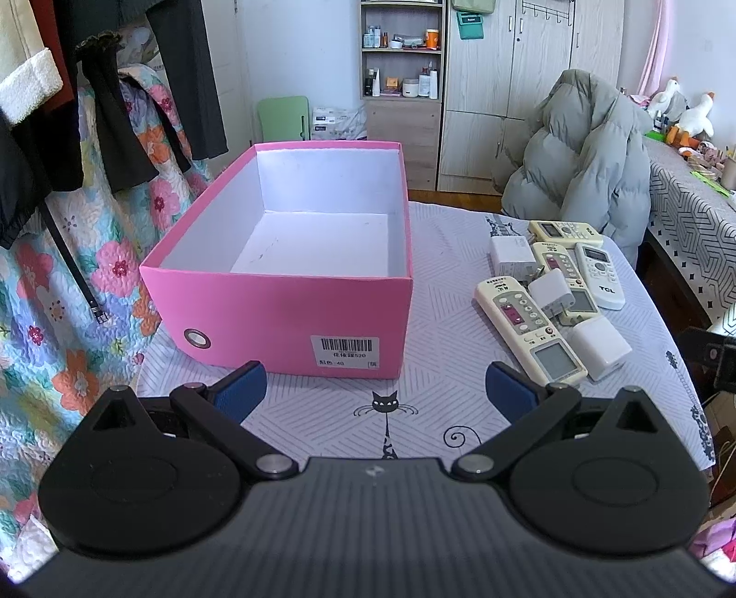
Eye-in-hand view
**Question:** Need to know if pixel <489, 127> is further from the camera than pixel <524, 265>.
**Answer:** Yes.

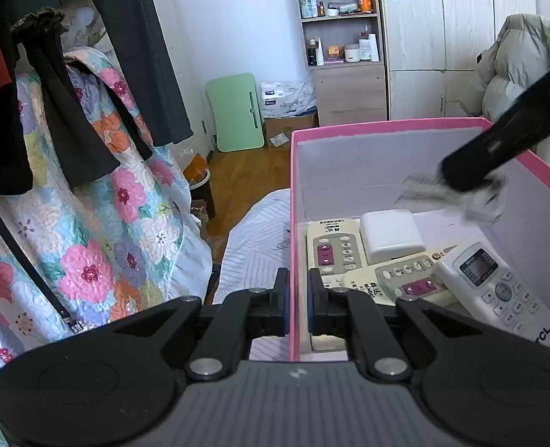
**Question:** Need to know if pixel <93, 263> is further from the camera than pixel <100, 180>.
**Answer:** No.

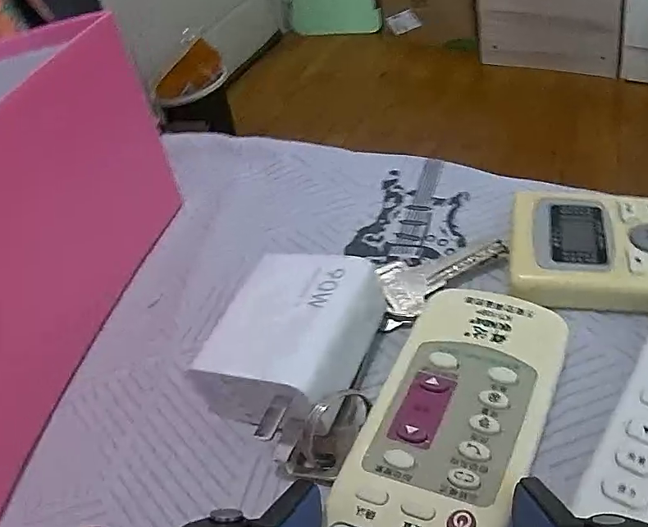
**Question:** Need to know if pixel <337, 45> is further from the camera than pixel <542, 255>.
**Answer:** Yes.

